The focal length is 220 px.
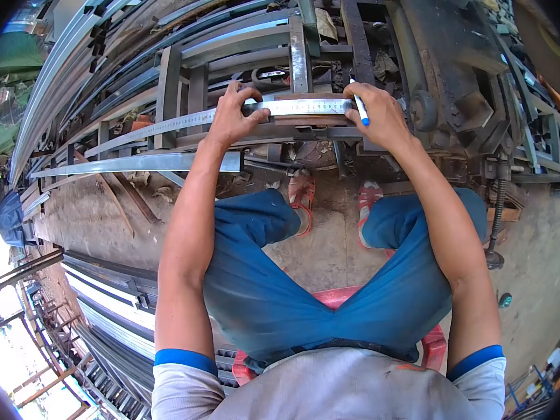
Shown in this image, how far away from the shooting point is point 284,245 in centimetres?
84.3

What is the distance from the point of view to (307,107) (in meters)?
0.368

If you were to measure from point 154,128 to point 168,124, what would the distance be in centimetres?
5.3

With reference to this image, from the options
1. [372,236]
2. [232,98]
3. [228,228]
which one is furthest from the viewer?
[372,236]

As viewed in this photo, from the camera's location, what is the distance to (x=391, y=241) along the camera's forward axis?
0.514 metres

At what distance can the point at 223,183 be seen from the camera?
0.856 meters

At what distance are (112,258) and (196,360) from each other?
1.528 meters

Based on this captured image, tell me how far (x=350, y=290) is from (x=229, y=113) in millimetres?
492

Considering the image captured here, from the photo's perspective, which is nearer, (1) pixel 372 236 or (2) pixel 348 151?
(1) pixel 372 236

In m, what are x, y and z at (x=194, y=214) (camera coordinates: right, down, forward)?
(-0.133, 0.007, 0.316)

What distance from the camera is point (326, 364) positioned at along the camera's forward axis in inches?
9.49

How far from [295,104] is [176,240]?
0.315 metres

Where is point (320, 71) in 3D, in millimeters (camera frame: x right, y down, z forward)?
(150, -519, 674)

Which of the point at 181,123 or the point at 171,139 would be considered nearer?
the point at 181,123

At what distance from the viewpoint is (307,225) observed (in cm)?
74.0

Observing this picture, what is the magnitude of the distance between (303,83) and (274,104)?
7.5 cm

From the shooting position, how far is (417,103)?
356mm

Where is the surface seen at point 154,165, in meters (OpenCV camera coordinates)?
(-0.451, -0.162, 0.670)

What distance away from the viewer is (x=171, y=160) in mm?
636

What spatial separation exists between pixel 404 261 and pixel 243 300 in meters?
0.302

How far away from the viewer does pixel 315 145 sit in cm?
75.7

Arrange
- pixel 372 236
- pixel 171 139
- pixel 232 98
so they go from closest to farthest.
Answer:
pixel 232 98, pixel 171 139, pixel 372 236

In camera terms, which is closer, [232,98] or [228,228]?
[232,98]
